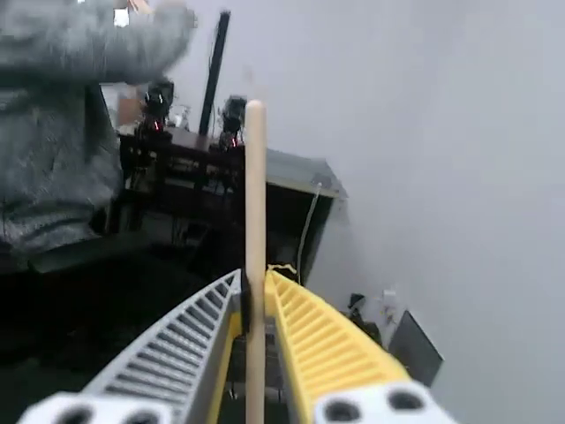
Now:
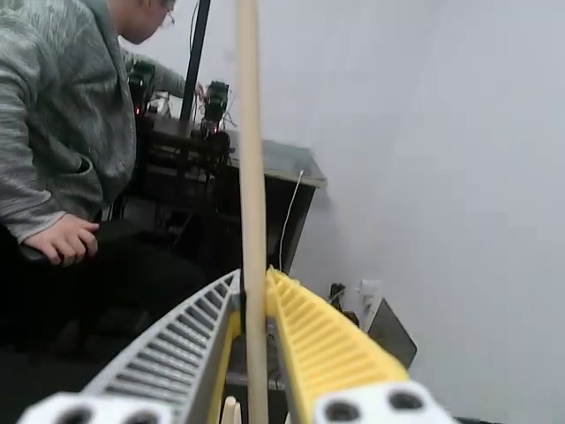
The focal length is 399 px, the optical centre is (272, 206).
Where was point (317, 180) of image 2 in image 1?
[334, 191]
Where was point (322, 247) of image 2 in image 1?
[341, 258]
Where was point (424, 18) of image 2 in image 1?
[439, 25]
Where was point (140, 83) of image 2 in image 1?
[160, 99]
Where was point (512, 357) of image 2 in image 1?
[546, 369]
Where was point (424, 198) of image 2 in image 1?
[446, 206]
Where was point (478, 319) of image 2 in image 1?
[509, 330]
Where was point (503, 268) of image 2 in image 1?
[534, 277]
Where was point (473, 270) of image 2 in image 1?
[501, 279]
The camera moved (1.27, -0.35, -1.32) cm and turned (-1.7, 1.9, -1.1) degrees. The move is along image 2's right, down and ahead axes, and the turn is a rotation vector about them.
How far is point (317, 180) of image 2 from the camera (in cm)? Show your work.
Same point in image 1: (334, 191)
Lens distortion: small
With the camera's turn undone = (334, 191) rotated by (1.7, -1.9, 1.1) degrees = (321, 180)
Parallax in x = 321 − 317 = 4 px, too small to triangulate
Depth ≈ 138.1 cm
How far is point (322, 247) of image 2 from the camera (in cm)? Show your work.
Same point in image 1: (341, 258)
Lens distortion: small
With the camera's turn undone = (341, 258) rotated by (1.7, -1.9, 1.1) degrees = (326, 247)
Parallax in x = 326 − 322 = 4 px, too small to triangulate
Depth ≈ 165.3 cm
